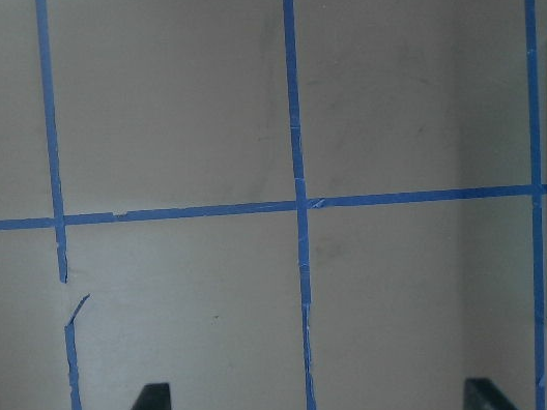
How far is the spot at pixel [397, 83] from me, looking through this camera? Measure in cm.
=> About 47.5 centimeters.
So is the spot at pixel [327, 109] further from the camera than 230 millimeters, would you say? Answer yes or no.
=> Yes.
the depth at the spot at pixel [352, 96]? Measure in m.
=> About 0.477 meters.
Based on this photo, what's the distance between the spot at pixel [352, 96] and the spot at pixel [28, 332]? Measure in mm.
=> About 411 millimeters.
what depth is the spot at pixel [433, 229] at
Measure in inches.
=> About 19.0 inches.
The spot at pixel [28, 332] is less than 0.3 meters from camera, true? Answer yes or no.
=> No.
